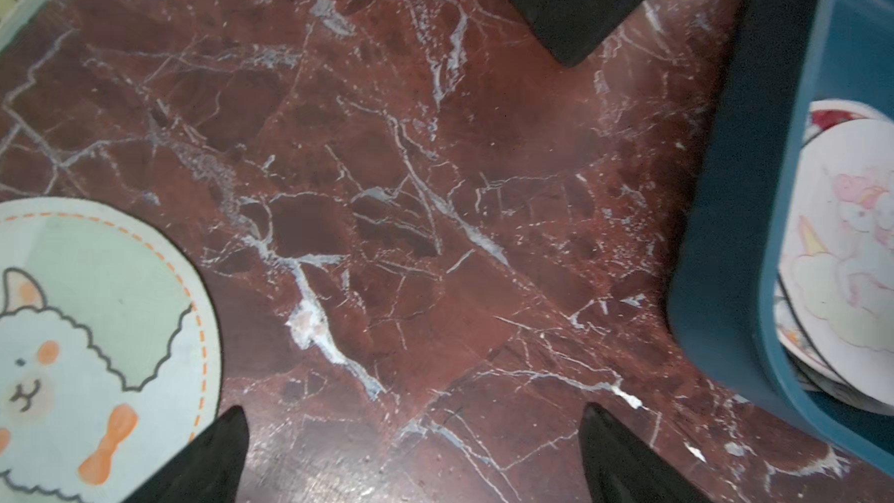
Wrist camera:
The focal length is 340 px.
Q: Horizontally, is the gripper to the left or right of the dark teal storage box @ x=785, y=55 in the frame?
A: left
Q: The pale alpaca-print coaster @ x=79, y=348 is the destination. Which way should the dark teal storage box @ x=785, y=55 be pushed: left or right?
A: left
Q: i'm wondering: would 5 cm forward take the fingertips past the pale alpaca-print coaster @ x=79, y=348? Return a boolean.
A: false
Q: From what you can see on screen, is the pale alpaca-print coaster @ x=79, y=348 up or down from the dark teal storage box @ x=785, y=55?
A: down
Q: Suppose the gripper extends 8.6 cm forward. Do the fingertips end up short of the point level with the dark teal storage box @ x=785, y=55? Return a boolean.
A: true
